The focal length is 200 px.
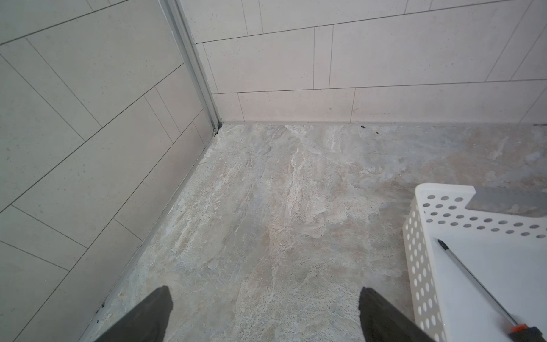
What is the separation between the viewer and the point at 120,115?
1.168 ft

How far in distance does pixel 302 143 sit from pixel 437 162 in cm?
25.8

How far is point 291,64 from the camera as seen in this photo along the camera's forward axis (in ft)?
1.54

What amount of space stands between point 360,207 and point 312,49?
12.88 inches

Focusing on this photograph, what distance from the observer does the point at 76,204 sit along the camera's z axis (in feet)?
0.98

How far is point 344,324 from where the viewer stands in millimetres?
245

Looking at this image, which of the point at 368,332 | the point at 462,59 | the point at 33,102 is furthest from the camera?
the point at 462,59

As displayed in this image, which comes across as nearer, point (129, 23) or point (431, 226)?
point (431, 226)

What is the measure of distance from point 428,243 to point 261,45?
0.46 m

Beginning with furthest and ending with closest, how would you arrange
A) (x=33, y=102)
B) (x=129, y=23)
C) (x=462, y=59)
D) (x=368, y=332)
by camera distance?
(x=462, y=59) > (x=129, y=23) > (x=33, y=102) > (x=368, y=332)

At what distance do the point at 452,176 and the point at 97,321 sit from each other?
622 mm

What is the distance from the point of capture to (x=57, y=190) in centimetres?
27.7

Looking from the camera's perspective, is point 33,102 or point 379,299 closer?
point 379,299

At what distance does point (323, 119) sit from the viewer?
0.52 m

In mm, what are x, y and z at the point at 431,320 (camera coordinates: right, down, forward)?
(155, 137, 196)

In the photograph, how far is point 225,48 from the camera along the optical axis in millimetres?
484

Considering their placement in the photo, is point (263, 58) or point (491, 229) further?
point (263, 58)

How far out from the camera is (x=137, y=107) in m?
0.38

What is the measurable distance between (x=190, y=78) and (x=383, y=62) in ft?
1.47

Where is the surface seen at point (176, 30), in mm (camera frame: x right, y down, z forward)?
(-219, -296, 449)

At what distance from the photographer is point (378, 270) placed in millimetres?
277

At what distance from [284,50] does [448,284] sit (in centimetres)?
47.9

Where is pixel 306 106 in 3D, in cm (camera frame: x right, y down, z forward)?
(8.4, -15.8, 52.7)
